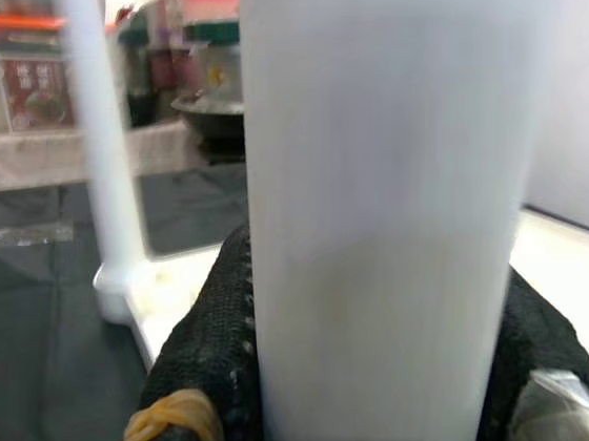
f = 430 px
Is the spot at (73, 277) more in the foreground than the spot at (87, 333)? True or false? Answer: false
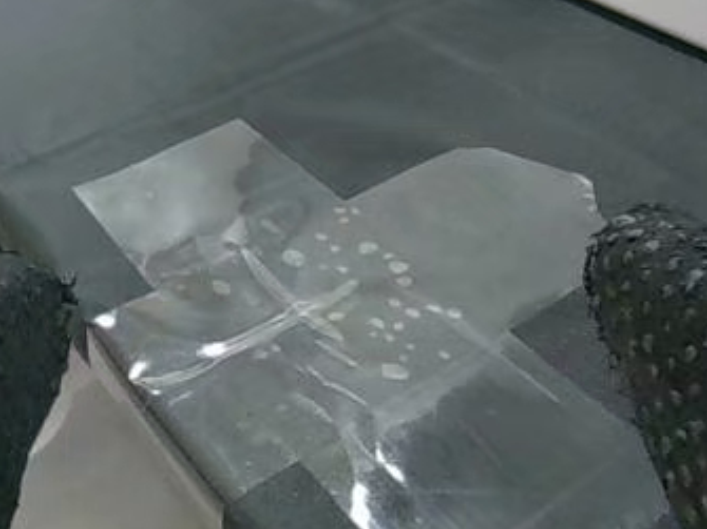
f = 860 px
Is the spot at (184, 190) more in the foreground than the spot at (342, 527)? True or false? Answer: false
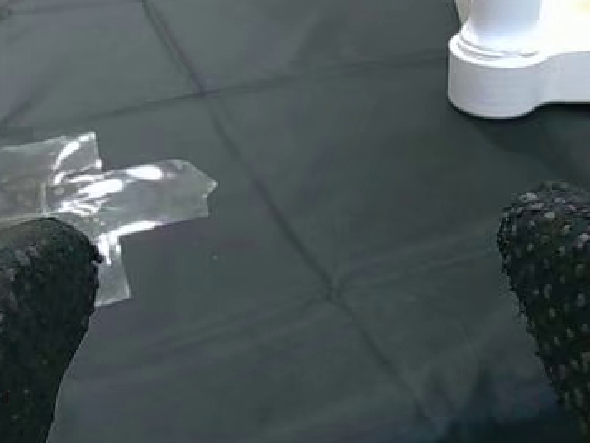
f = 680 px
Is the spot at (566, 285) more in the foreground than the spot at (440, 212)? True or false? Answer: true
